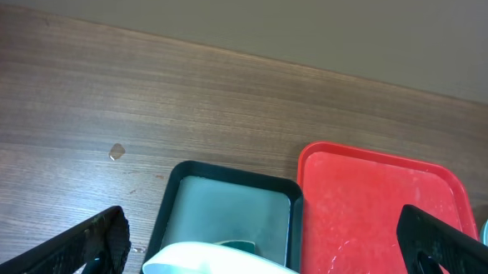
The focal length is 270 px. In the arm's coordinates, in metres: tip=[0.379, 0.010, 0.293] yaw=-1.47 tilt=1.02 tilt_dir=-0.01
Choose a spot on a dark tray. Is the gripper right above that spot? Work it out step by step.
Dark tray: pixel (234, 176)
Going straight down, the gripper lands at: (239, 249)
Gap right in the picture ≈ 0.007 m
Gap up in the picture ≈ 0.123 m
Picture right, in the arm's axes = (cos(yaw), sin(yaw)) = (cos(-1.47), sin(-1.47)) = (0.101, -0.995)
Picture up, in the arm's axes = (-sin(yaw), cos(yaw)) = (0.995, 0.101)
Move = gap right × picture right + gap up × picture up = 0.007 × (0.101, -0.995) + 0.123 × (0.995, 0.101) = (0.123, 0.005) m
New position = tip + move = (0.379, 0.010) + (0.123, 0.005) = (0.502, 0.015) m
Distance to move = √(0.123² + 0.005²) = 0.123 m
Lined up (within 0.02 m)? 0.123 ≥ 0.02, so no
